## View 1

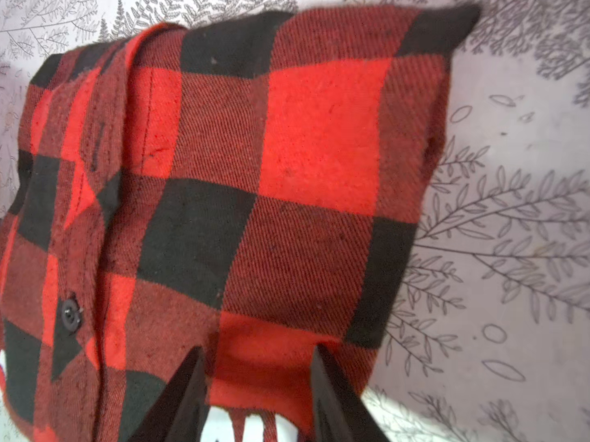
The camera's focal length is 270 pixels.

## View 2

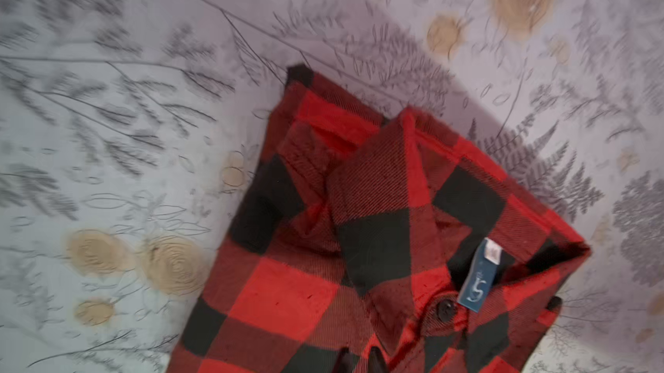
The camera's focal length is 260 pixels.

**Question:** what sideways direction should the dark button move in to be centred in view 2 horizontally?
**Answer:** left

